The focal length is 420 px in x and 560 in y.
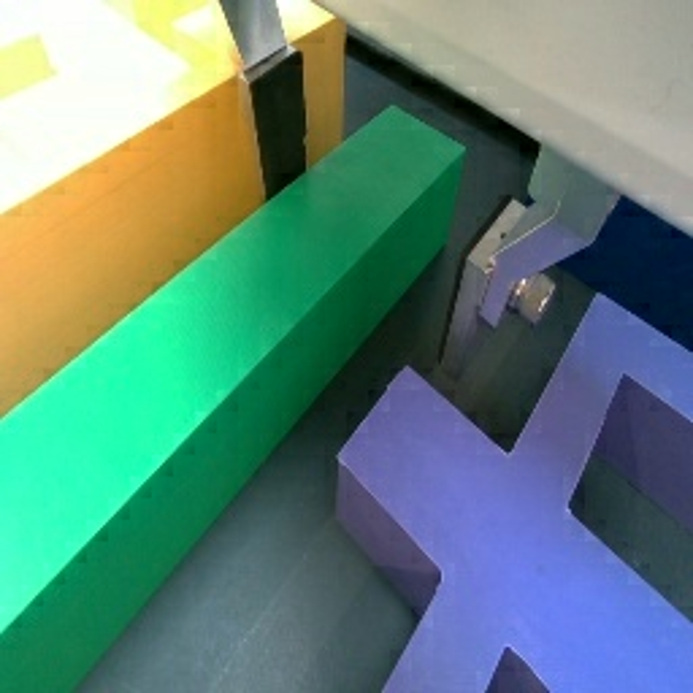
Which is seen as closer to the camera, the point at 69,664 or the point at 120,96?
the point at 69,664

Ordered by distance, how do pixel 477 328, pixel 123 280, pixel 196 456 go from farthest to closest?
1. pixel 123 280
2. pixel 477 328
3. pixel 196 456

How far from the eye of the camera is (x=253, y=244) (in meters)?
0.14

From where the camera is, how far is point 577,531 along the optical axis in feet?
0.33

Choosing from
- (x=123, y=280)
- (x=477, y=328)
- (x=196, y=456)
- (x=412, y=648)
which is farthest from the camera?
(x=123, y=280)

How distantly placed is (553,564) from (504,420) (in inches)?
2.26

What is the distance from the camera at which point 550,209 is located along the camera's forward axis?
0.316ft

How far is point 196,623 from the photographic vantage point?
0.12m

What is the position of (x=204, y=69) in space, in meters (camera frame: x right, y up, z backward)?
(-0.050, 0.077, -0.154)

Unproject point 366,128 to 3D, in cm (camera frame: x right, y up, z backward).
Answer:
(1.1, 6.6, -17.0)

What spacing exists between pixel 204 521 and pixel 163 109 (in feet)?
0.33

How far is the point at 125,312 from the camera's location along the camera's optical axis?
0.16 m

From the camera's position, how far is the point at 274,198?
0.481 feet

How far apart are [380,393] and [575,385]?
0.06 meters

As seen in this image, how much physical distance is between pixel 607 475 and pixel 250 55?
0.538ft

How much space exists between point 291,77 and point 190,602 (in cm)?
13.7

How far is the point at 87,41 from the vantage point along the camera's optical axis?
0.584ft

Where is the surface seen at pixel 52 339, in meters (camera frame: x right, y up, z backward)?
(-0.096, 0.002, -0.140)

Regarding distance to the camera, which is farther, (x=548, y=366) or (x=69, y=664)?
(x=548, y=366)

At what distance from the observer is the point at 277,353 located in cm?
11.8

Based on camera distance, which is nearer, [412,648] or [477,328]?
[412,648]

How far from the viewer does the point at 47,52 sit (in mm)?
170

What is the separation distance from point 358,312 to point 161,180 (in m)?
0.08
